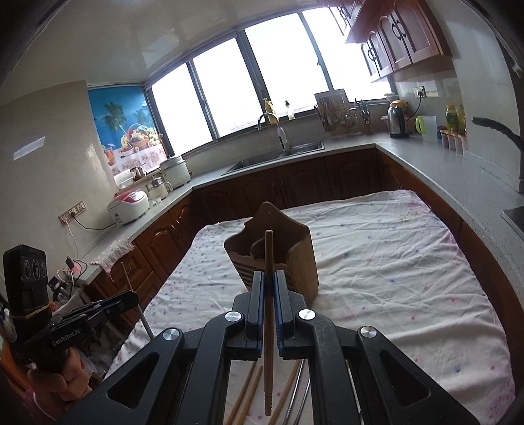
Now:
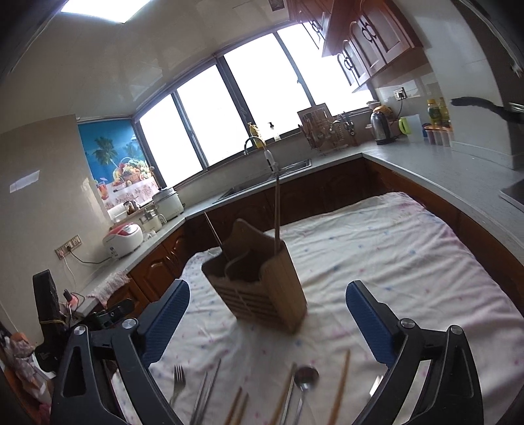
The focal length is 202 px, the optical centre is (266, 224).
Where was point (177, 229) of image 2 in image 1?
[183, 198]
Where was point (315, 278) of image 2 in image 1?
[326, 261]
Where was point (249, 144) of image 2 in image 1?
[262, 120]
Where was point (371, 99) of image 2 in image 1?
[389, 91]
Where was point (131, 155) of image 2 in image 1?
[140, 121]
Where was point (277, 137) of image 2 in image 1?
[291, 116]
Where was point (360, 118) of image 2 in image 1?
[377, 109]
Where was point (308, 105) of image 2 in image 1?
[326, 89]
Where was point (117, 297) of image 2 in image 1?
[120, 265]
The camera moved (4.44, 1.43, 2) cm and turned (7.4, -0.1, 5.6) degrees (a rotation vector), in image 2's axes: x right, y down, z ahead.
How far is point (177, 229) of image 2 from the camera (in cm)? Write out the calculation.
In image 1: (183, 198)
Lens distortion: too large to triangulate
Depth by eye ~ 146.9 cm
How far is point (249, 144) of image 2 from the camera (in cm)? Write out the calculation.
In image 1: (262, 120)
Lens distortion: too large to triangulate
Depth by eye ~ 187.0 cm
